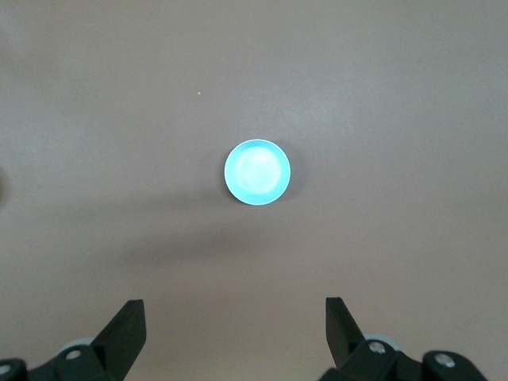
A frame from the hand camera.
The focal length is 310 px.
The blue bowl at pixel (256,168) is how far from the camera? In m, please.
Approximately 0.598 m

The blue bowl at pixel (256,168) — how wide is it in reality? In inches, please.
Approximately 4.9 in

